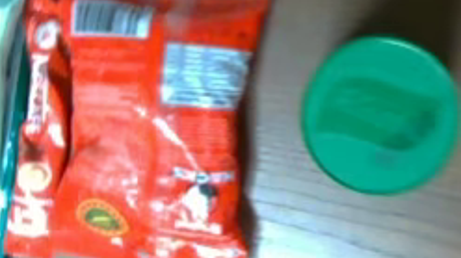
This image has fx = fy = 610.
**Tell me if the green-lidded jar at (x=380, y=119) would slide into a 90mm opening without touching the sides.
a. Yes
b. No**
a

**i need the depth for the green-lidded jar at (x=380, y=119)
a. 98mm
b. 155mm
c. 244mm**
c

